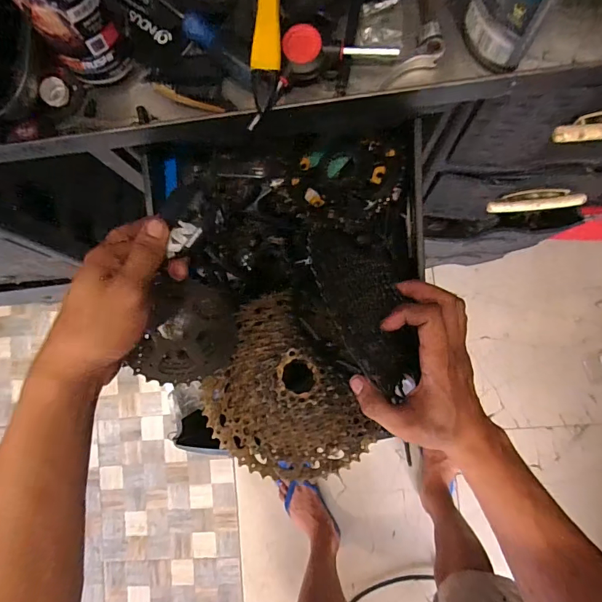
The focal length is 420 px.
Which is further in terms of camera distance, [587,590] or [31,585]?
[587,590]

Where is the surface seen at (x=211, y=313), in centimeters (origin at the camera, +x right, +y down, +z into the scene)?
(-9.6, 1.3, 44.8)

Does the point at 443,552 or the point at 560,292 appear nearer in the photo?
the point at 443,552

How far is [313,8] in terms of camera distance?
13.14 inches

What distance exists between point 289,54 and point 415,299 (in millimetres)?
224

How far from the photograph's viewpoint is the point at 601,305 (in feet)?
3.734

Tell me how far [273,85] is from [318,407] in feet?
0.925

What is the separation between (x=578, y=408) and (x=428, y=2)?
3.655 ft

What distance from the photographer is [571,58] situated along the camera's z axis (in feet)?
1.106

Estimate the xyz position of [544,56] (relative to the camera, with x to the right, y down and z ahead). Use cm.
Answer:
(19.4, -19.5, 33.8)

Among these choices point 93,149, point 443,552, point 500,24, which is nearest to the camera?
point 500,24

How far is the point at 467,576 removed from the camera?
2.256 feet

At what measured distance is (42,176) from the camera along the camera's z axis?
73.1 cm

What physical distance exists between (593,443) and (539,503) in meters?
0.983

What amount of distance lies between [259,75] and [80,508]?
338 mm

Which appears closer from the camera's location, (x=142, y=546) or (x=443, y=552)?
(x=443, y=552)

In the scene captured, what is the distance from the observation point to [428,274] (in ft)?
3.963

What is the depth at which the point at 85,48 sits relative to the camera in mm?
327

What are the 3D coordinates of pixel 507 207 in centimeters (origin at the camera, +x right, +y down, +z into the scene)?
(31.1, -14.0, 63.6)

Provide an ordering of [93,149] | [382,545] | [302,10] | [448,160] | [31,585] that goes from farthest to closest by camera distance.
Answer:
[382,545], [448,160], [93,149], [302,10], [31,585]

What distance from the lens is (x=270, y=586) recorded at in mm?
1126

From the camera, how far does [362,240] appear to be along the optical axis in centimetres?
49.9

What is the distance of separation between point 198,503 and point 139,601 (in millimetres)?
315
